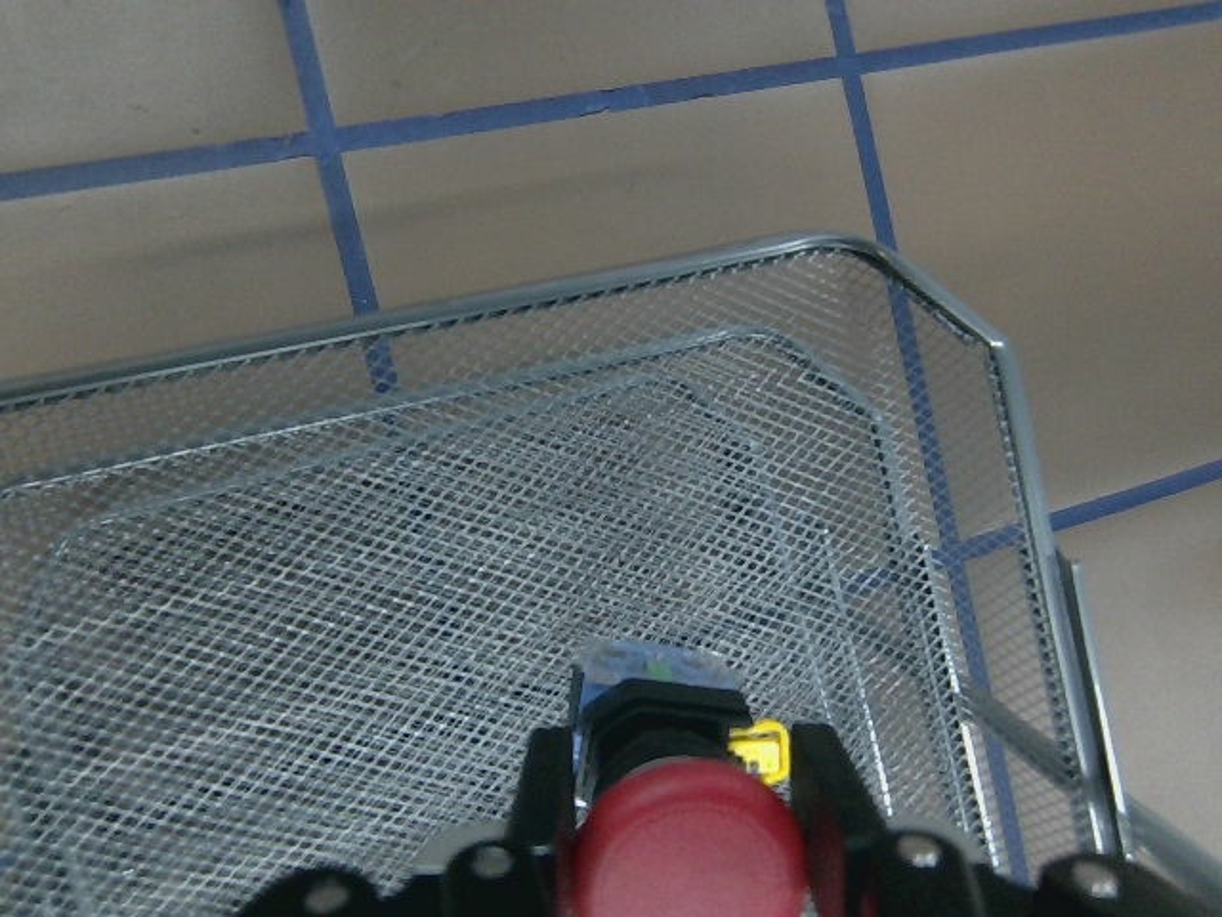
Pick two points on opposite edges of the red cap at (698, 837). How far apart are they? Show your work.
Real size ≈ 3.3 cm
Edge pixels: (577, 837), (800, 837)
Size in pixels = 800 - 577 = 223 px
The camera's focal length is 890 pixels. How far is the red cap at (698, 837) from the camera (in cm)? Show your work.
Distance = focal length × real size / size in pixels = 890 × 3.3 / 223 = 13.2 cm
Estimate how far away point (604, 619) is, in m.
0.369
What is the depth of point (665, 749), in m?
0.145
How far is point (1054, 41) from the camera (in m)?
0.444
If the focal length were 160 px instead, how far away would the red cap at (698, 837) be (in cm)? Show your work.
Distance = focal length × real size / size in pixels = 160 × 3.3 / 223 = 2.4 cm
